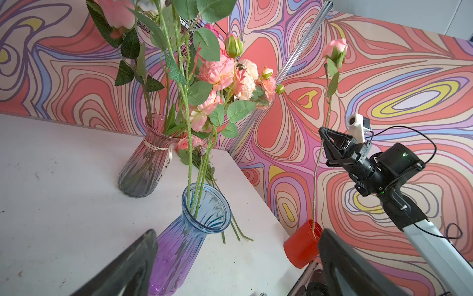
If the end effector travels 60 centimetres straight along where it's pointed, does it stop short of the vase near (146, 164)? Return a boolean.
False
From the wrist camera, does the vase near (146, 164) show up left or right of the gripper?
Left
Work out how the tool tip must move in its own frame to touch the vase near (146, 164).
Left 23.5 centimetres, down 14.9 centimetres and forward 30.8 centimetres
